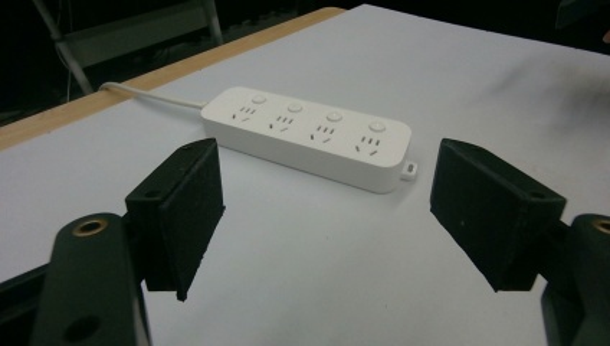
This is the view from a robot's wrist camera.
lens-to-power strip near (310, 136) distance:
28.3 cm.
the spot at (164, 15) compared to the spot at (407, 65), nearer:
The spot at (407, 65).
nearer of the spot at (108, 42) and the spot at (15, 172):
The spot at (15, 172).
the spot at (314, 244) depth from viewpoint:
23.6 cm.
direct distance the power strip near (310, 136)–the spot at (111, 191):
18.8 cm.
